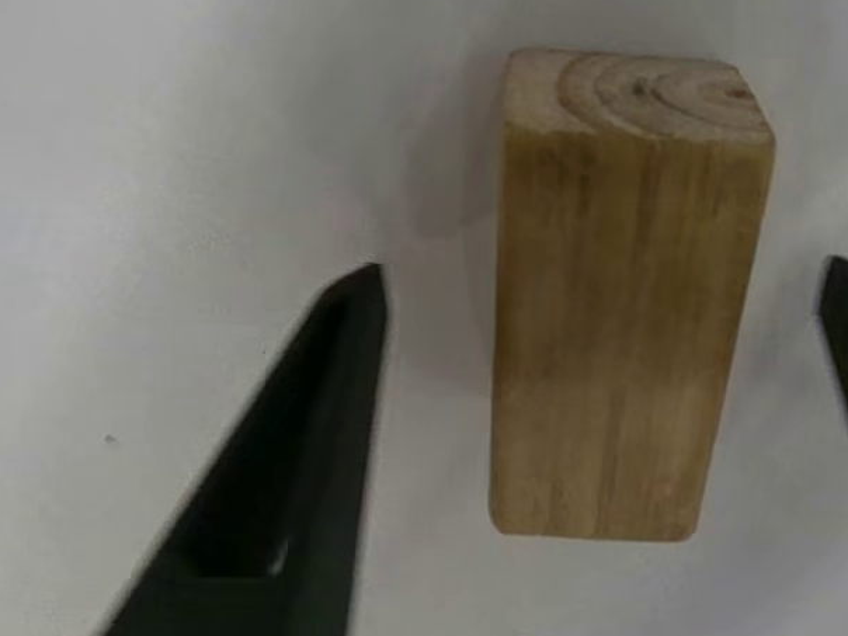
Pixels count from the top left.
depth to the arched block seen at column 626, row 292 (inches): 4.1
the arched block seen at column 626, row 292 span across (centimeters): 2.9
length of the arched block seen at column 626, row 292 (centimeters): 6.4
